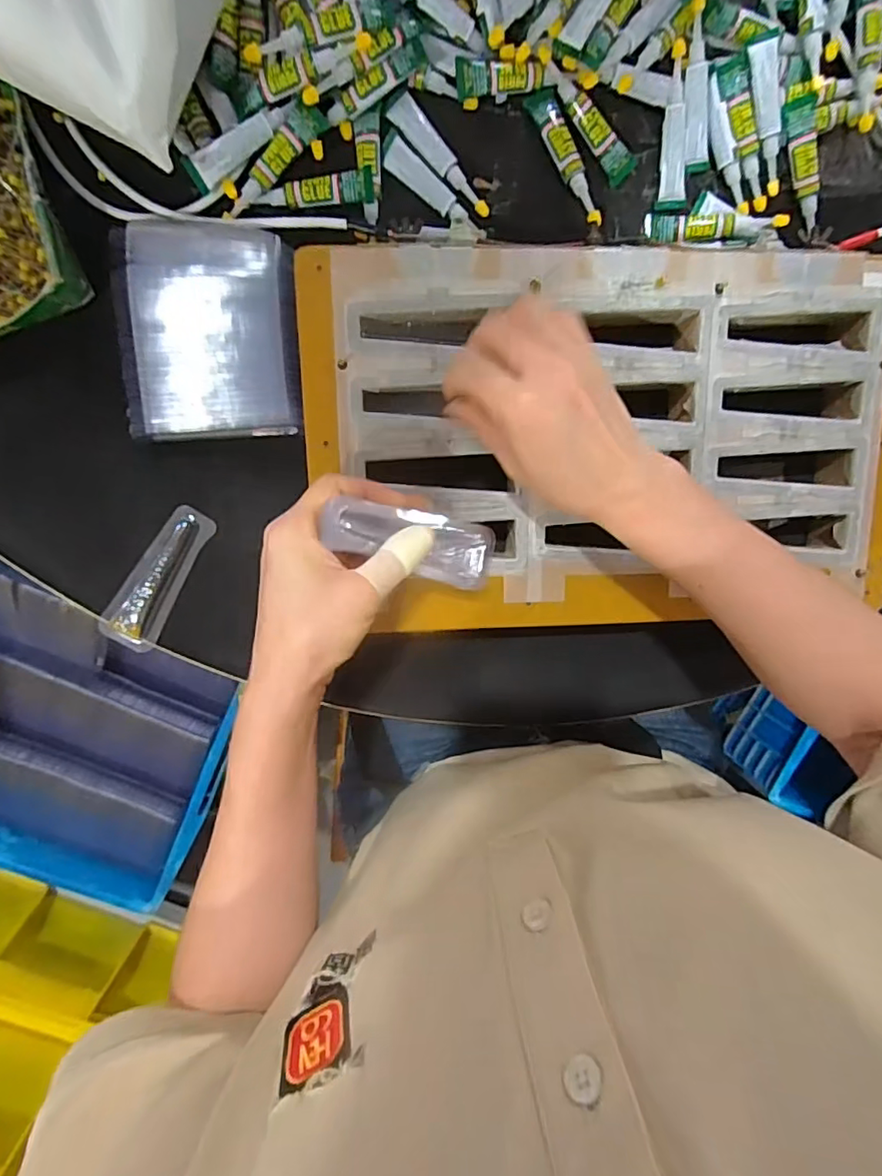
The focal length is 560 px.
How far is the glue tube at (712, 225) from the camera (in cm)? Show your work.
Endpoints: (642, 230), (783, 227)
Actual size ≈ 8.9 cm
Size in the image = √((783 − 642)² + (230 − 227)²) = 141 px
Distance from the camera = focal length × actual size ÷ size in the image = 560 × 8.9 ÷ 141 = 35.3 cm
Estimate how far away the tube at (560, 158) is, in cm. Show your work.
Endpoints: (537, 92), (597, 228)
Actual size ≈ 9.2 cm
Size in the image = √((597 − 537)² + (228 − 92)²) = 149 px
Distance from the camera = focal length × actual size ÷ size in the image = 560 × 9.2 ÷ 149 = 34.6 cm
